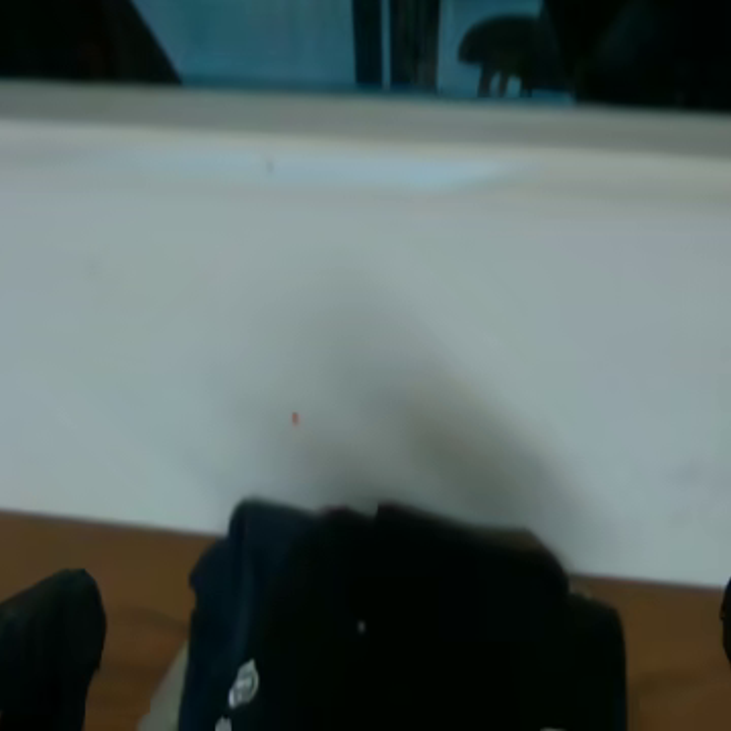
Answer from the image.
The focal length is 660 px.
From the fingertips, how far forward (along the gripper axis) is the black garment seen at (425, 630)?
approximately 21.5 cm
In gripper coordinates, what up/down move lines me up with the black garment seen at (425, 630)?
down: 24.5 cm
